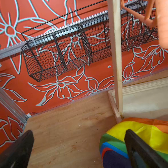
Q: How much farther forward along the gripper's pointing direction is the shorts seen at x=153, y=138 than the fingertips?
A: 8.8 centimetres
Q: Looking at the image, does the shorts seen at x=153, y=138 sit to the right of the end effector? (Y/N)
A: Y
